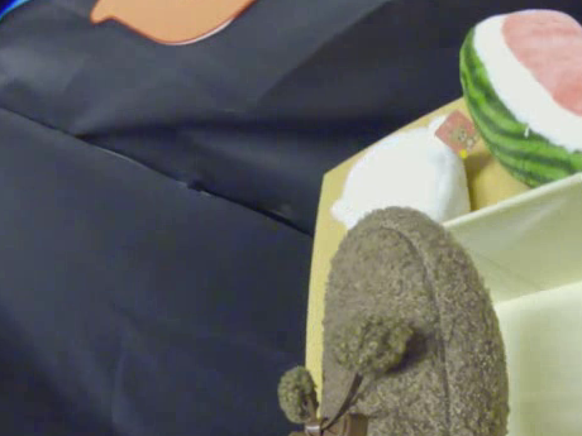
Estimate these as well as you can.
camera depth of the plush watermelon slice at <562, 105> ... 239 millimeters
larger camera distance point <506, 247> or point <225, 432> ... point <225, 432>
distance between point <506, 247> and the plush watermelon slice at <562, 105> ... 132 millimeters
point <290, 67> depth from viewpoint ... 656 millimeters
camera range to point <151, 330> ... 864 millimeters
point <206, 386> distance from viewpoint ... 891 millimeters
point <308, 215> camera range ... 984 millimeters
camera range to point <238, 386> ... 912 millimeters
